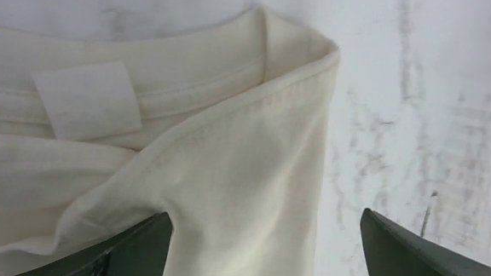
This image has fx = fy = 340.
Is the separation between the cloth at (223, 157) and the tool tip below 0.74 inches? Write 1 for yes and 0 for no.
0
